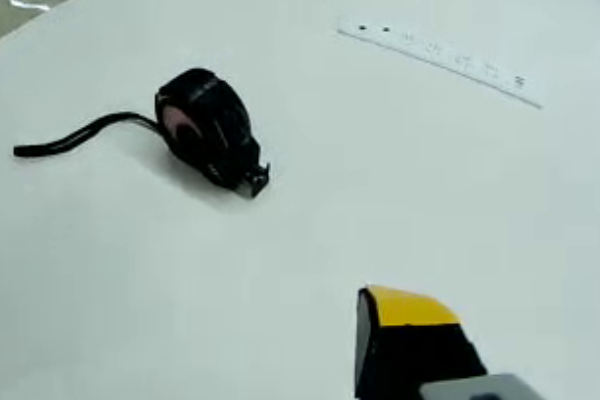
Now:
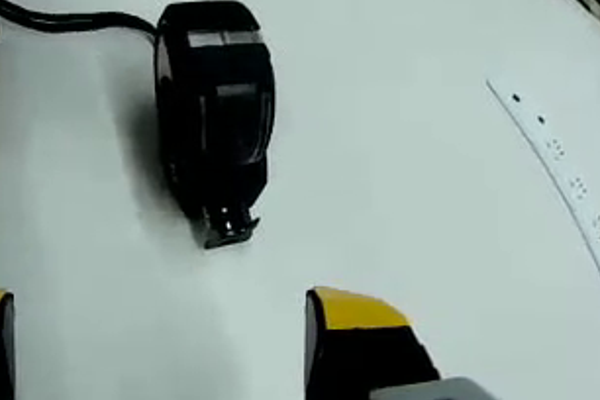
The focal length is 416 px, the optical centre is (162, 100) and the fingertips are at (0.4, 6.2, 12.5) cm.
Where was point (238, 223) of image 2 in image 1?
[259, 175]
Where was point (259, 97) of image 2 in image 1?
[235, 108]
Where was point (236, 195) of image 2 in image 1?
[250, 161]
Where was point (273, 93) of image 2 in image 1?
[241, 100]
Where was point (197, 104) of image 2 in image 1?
[214, 127]
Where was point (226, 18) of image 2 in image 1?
[197, 78]
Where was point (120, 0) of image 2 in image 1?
[94, 109]
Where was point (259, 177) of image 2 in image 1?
[255, 145]
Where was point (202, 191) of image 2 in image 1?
[235, 169]
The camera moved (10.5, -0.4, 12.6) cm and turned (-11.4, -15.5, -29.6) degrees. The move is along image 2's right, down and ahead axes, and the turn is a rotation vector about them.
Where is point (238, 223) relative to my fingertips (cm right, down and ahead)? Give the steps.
Same point in image 1: (259, 175)
Lens distortion: small
Without the rotation = (259, 175) rotated by (11.4, 15.5, 29.6) degrees = (345, 168)
Disparity in x = 345 − 238 = 107 px
Pixels from centre = 345 − 162 = 183 px
Depth = (focal length × move right − pixels from centre × move ahead) / disparity = (416 × 10.5 − 183 × 12.6) / 107 = (4368 − 2305.8) / 107 = 2062.2 / 107 = 19.3 cm
Right of the camera ≈ 3.7 cm
Down from the camera ≈ 6.0 cm
From the fingertips = (right, down, depth) − fingertips = (3.7, 6.0, 19.3) − (0.4, 6.2, 12.5) = (3.3, -0.2, 6.8) cm
Between the fingers? no
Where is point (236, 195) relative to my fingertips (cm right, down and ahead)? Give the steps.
Same point in image 1: (250, 161)
Lens distortion: small
Without the rotation = (250, 161) rotated by (11.4, 15.5, 29.6) degrees = (345, 150)
Disparity in x = 345 − 236 = 109 px
Pixels from centre = 345 − 162 = 183 px
Depth = (focal length × move right − pixels from centre × move ahead) / disparity = (416 × 10.5 − 183 × 12.6) / 109 = (4368 − 2305.8) / 109 = 2062.2 / 109 = 18.9 cm
Right of the camera ≈ 3.4 cm
Down from the camera ≈ 4.5 cm
From the fingertips = (right, down, depth) − fingertips = (3.4, 4.5, 18.9) − (0.4, 6.2, 12.5) = (3.0, -1.7, 6.4) cm
Between the fingers? no
